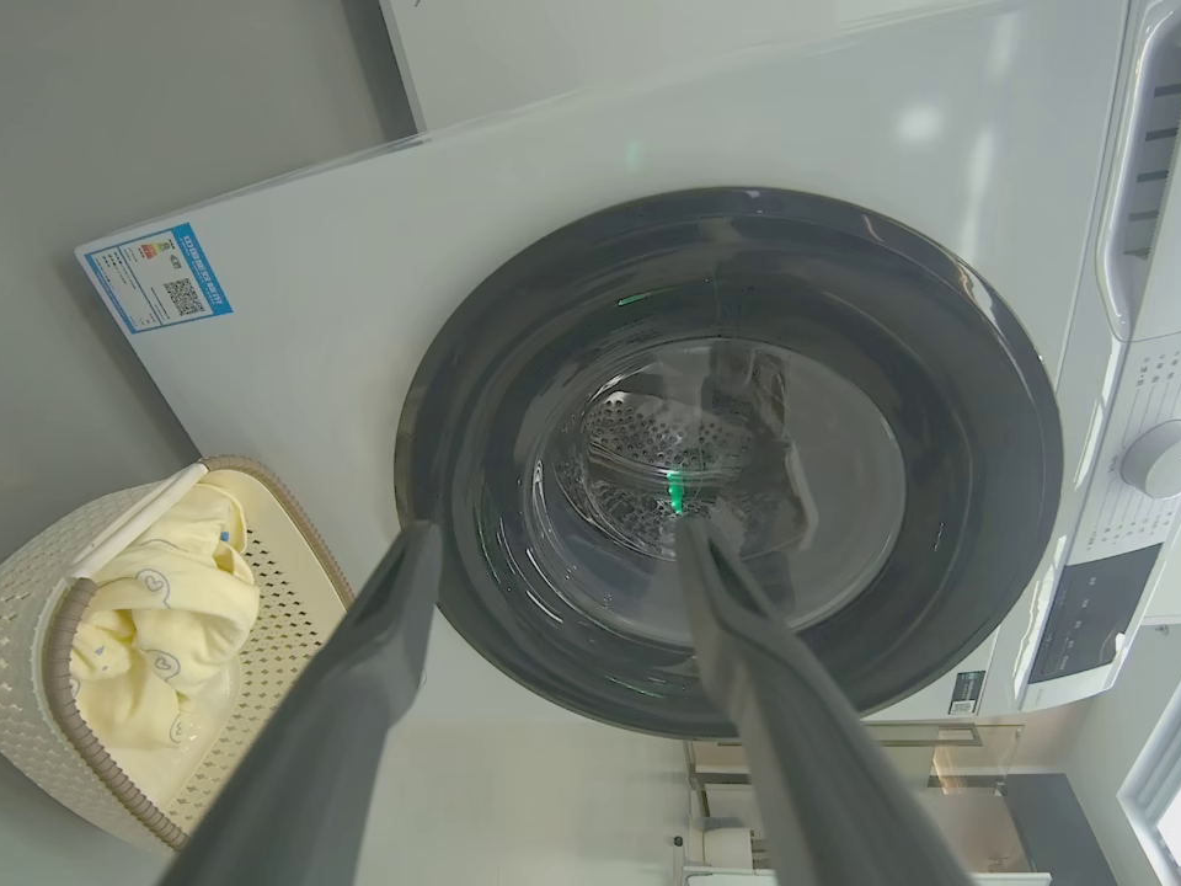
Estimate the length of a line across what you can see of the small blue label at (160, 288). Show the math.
True span ≈ 6.3 cm
Edge pixels: (144, 235), (172, 325)
Span in the image = √((172 - 144)² + (325 - 235)²) = 94 px
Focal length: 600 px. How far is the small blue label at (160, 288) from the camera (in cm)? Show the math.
Distance from the camera = focal length × true span / span in the image = 600 × 6.3 / 94 = 40.2 cm
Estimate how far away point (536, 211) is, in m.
0.375
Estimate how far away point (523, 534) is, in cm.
53.4
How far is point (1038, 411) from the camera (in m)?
0.379
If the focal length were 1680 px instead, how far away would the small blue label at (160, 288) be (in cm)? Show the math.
Distance from the camera = focal length × true span / span in the image = 1680 × 6.3 / 94 = 112.6 cm
